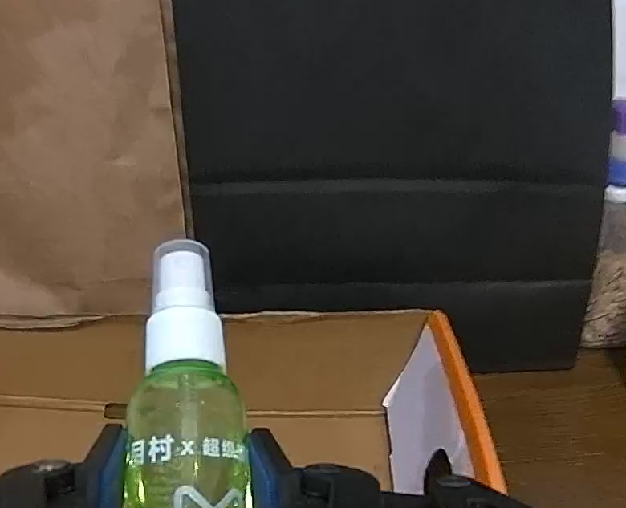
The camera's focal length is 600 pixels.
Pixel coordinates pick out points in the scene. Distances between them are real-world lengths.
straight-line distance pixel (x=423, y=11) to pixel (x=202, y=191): 162 millimeters
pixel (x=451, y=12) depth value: 300 millimeters
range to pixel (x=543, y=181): 334 millimeters
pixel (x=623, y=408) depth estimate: 341 millimeters
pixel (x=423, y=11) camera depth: 301 millimeters
